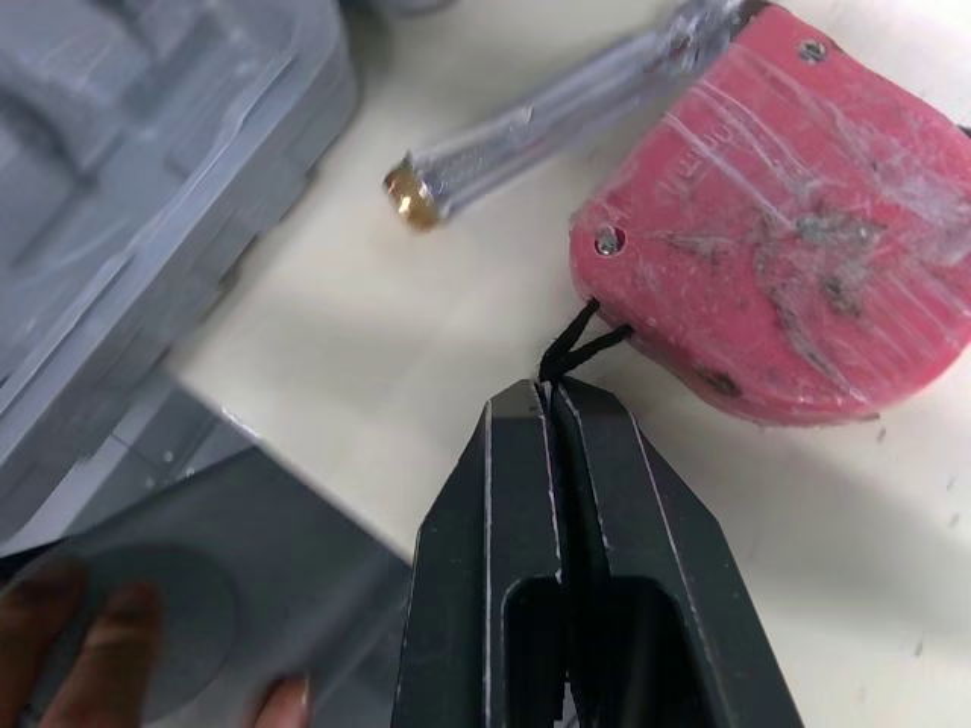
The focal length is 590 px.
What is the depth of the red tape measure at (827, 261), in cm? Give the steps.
True size ≈ 5.4 cm
Edges: (661, 117), (949, 367)
Size in pixels = √((949 − 661)² + (367 − 117)²) = 381 px
Distance from the camera = focal length × true size ÷ size in pixels = 590 × 5.4 ÷ 381 = 8.4 cm
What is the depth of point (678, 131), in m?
0.09
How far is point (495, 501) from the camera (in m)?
0.06
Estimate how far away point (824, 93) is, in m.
0.09
